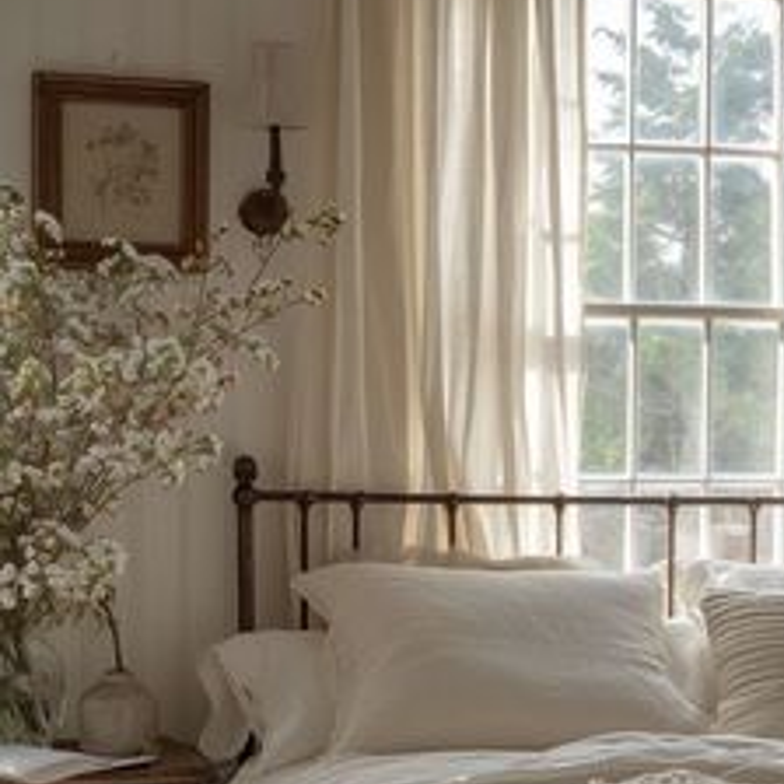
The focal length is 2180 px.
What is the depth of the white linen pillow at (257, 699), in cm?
380.7
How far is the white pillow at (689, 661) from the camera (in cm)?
392.6
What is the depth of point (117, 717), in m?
3.803
